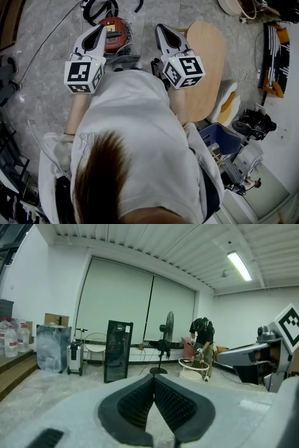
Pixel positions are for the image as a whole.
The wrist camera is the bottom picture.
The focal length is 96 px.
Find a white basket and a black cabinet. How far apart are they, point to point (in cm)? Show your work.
White basket: at (194, 369), depth: about 148.4 cm
Black cabinet: at (118, 352), depth: about 146.5 cm
Difference in the image plane: about 130.8 cm
Depth difference = 148.4 - 146.5 = 1.9 cm
Total distance = sqrt(difference in the image plane^2 + depth difference^2) = sqrt(130.8^2 + 1.9^2) = 130.8 cm
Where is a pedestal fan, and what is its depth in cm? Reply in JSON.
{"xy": [168, 338], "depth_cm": 215.9}
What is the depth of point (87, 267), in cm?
189.7
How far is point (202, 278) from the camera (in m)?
2.93
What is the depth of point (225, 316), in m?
3.15
